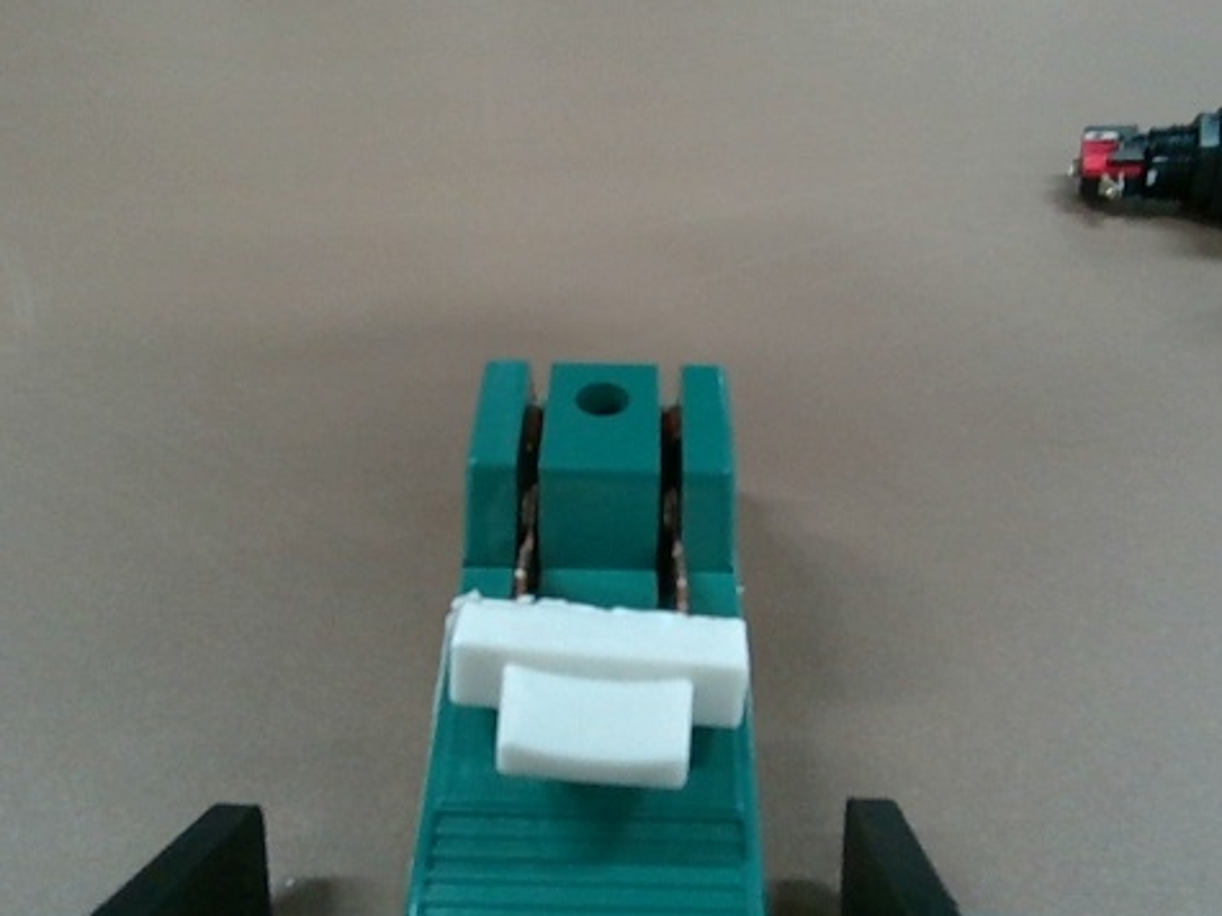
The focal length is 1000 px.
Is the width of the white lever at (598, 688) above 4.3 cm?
No.
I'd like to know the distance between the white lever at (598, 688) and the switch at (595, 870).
~2.1 cm.
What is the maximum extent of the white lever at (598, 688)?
~3.6 cm.
